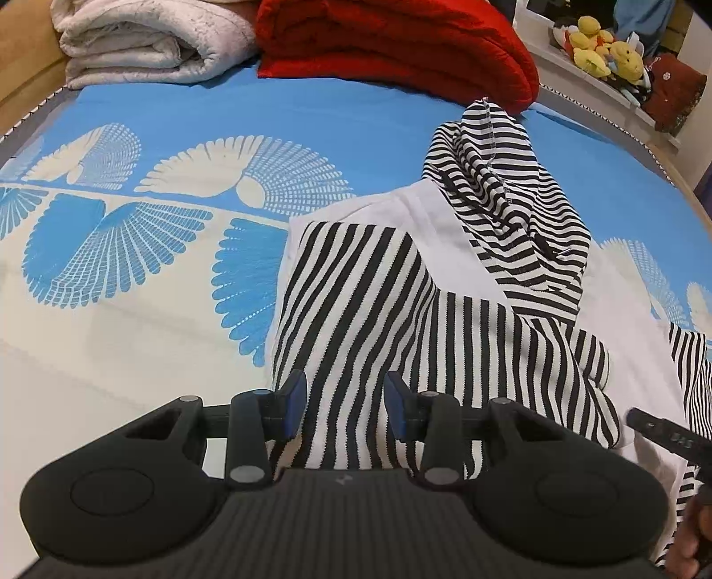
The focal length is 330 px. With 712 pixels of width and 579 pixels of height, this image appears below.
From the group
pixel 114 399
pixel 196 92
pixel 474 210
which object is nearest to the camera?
pixel 114 399

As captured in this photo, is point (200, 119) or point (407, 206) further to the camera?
point (200, 119)

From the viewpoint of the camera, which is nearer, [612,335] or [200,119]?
[612,335]

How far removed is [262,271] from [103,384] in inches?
6.99

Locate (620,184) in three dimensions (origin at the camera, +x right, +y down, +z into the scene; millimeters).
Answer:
(612, -258, 523)

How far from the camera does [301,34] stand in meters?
0.49

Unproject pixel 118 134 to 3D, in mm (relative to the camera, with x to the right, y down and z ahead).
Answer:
(-384, -278, 408)

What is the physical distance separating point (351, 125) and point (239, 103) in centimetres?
20.3

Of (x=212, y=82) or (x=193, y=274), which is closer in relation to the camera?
(x=193, y=274)

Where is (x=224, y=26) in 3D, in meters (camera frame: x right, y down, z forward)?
(-0.242, -0.537, 0.454)

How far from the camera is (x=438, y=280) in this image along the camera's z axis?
0.993 ft

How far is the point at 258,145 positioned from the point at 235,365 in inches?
12.01

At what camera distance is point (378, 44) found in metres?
0.50

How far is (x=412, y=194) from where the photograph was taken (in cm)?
33.9

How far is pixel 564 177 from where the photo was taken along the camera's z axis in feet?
1.56

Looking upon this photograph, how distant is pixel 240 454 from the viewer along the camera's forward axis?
0.07m

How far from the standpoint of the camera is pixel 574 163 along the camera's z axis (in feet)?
1.71

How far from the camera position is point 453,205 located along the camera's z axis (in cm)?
37.9

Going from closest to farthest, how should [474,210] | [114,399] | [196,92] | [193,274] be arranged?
[114,399]
[193,274]
[474,210]
[196,92]

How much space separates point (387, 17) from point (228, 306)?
56.5 cm

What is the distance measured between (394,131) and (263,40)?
1.165 ft

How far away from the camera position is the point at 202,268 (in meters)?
0.29

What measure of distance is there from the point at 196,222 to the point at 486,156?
0.38m
